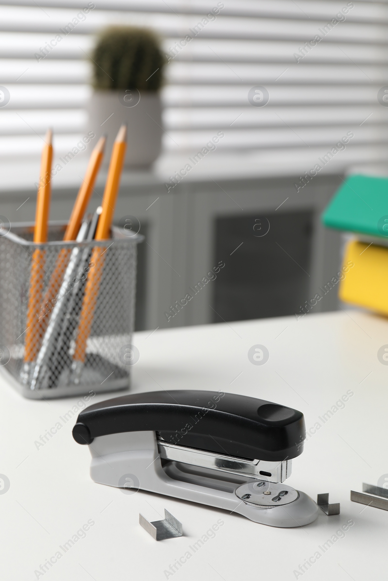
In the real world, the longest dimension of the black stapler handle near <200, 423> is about 12 cm.
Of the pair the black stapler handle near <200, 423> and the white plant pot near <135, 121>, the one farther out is the white plant pot.
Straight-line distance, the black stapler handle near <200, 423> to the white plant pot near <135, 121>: 92 cm.
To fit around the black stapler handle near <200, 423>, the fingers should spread 3 cm.
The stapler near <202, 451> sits 56 cm from the camera.
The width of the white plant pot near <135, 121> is 12 cm.
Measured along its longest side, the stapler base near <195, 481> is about 13 cm.
